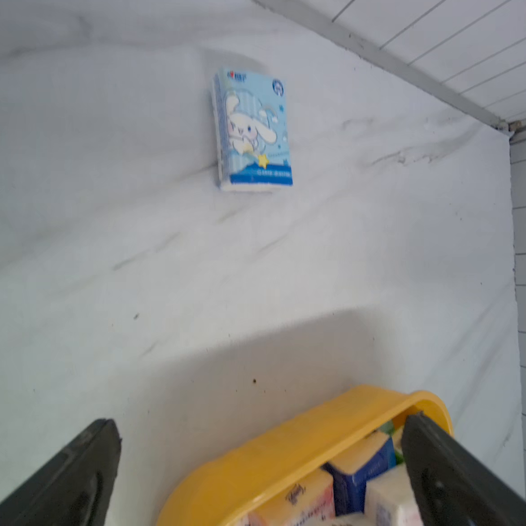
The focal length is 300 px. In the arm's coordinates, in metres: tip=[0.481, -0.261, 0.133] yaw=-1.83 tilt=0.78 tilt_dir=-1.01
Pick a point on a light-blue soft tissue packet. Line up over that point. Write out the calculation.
Light-blue soft tissue packet: pixel (253, 129)
Where the gripper would land: (154, 357)
Offset right in the picture ≈ 0.053 m
Offset up in the picture ≈ 0.137 m
Picture right, in the arm's axes = (cos(yaw), sin(yaw)) = (cos(-1.83), sin(-1.83)) = (-0.256, -0.967)
Picture up, in the arm's axes = (-sin(yaw), cos(yaw)) = (0.967, -0.256)
Move = offset right × picture right + offset up × picture up = 0.053 × (-0.256, -0.967) + 0.137 × (0.967, -0.256) = (0.119, -0.086) m
New position = tip + move = (0.481, -0.261) + (0.119, -0.086) = (0.600, -0.347) m
Length of the move = √(0.119² + (-0.086)²) = 0.147 m
Lined up before moving (within 0.02 m)? 0.147 ≥ 0.02, so no
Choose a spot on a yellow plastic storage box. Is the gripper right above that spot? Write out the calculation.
Yellow plastic storage box: pixel (291, 446)
Where the gripper would land: (154, 357)
Offset right in the picture ≈ 0.079 m
Offset up in the picture ≈ -0.056 m
Picture right, in the arm's axes = (cos(yaw), sin(yaw)) = (cos(-1.83), sin(-1.83)) = (-0.256, -0.967)
Picture up, in the arm's axes = (-sin(yaw), cos(yaw)) = (0.967, -0.256)
Move = offset right × picture right + offset up × picture up = 0.079 × (-0.256, -0.967) + (-0.056) × (0.967, -0.256) = (-0.074, -0.062) m
New position = tip + move = (0.481, -0.261) + (-0.074, -0.062) = (0.407, -0.323) m
Length of the move = √((-0.074)² + (-0.062)²) = 0.097 m
Lined up (within 0.02 m)? 0.097 ≥ 0.02, so no
